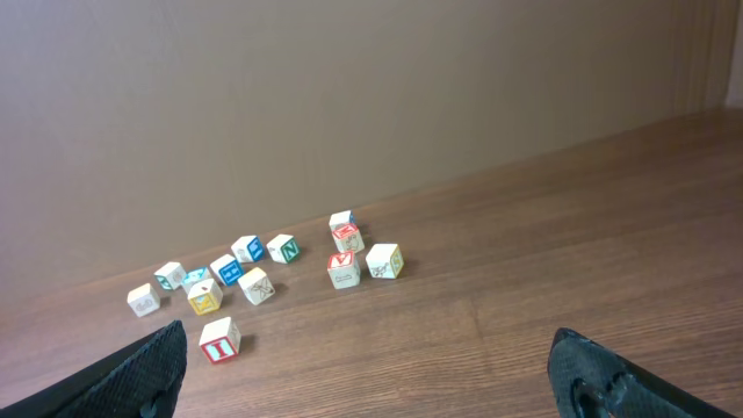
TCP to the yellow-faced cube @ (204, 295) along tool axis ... 12.4 inches
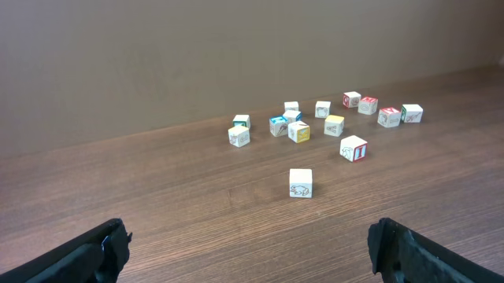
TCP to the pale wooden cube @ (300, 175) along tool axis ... 9.1 inches
